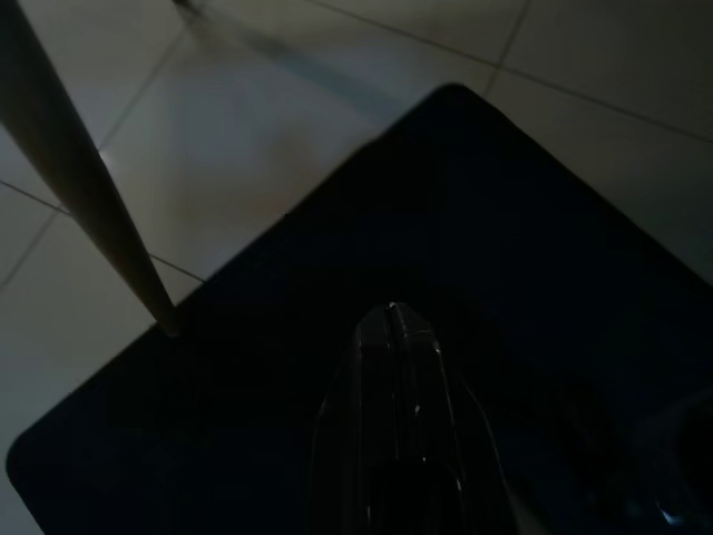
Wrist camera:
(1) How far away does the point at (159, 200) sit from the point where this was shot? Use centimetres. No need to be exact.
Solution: About 83 centimetres from the camera.
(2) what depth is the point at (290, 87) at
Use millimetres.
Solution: It's roughly 886 millimetres from the lens.
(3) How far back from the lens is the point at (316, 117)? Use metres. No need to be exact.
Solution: Looks like 0.87 metres.
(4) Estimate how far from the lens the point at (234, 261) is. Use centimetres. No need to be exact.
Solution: It's 78 centimetres away.
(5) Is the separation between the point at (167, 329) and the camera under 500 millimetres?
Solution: no
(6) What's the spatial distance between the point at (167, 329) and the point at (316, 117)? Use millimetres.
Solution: Approximately 465 millimetres.
